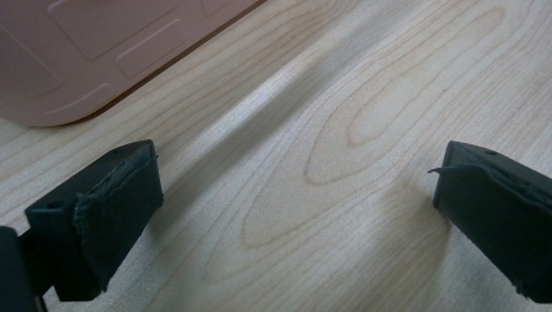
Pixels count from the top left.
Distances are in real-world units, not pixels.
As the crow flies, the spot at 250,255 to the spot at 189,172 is 4 cm.
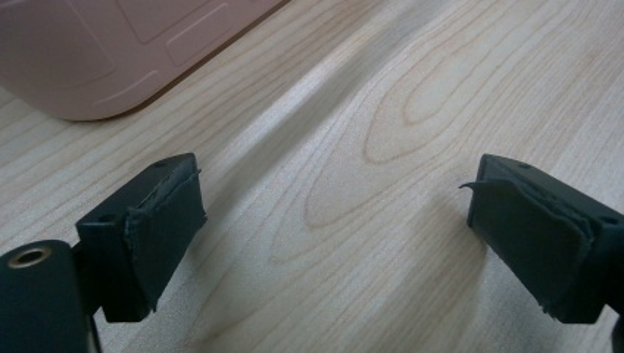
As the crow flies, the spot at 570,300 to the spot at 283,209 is 7 cm.
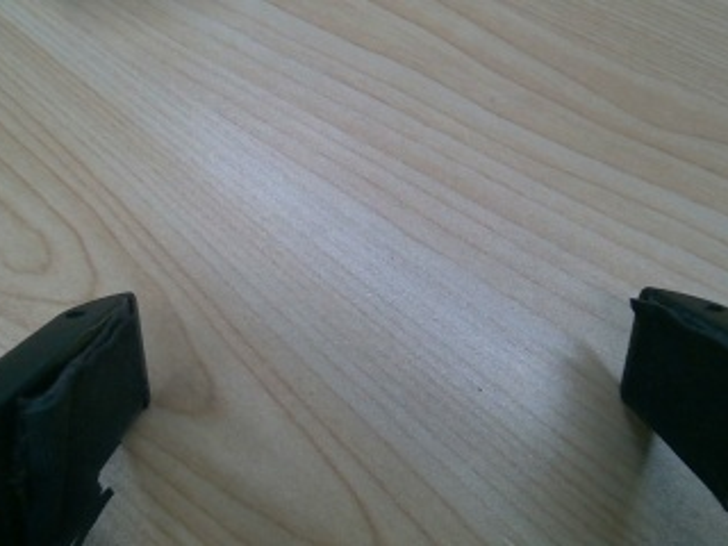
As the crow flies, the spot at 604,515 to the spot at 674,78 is 12 cm.
